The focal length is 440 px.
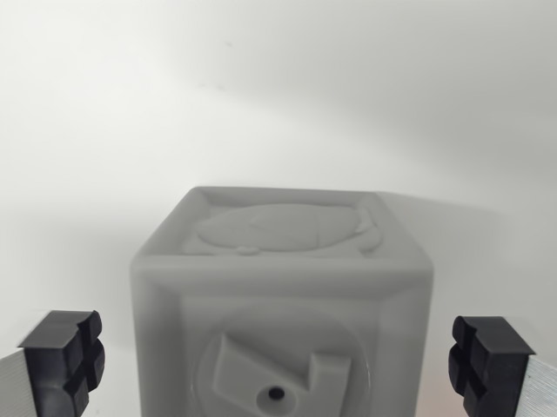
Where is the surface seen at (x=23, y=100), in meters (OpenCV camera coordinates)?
(-0.072, -0.030, 0.122)

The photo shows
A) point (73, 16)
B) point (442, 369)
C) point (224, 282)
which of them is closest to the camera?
point (224, 282)

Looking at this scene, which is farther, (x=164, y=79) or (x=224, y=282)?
(x=164, y=79)

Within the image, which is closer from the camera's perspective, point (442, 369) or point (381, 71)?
point (381, 71)

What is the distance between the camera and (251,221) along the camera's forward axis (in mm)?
102

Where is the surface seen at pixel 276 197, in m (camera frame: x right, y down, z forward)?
(-0.003, -0.004, 0.129)

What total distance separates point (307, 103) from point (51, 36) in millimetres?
70

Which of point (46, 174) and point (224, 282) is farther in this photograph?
point (46, 174)

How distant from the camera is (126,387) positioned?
14.9 cm

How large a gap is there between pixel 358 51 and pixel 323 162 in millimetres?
31

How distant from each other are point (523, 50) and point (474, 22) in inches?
0.61

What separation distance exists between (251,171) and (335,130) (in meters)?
0.027

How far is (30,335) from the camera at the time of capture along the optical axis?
92 millimetres

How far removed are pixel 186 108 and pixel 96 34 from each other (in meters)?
0.029

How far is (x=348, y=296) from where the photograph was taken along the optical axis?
0.081 metres

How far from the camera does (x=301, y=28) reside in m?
0.117

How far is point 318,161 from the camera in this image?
0.415 feet

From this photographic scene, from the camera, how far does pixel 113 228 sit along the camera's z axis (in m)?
0.132

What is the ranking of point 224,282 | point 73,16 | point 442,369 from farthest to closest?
point 442,369, point 73,16, point 224,282

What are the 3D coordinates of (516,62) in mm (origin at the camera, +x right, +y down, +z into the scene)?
(62, -39, 119)

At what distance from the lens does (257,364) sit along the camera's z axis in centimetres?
8.4

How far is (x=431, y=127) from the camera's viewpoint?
0.406ft

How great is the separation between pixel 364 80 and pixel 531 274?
7.9cm
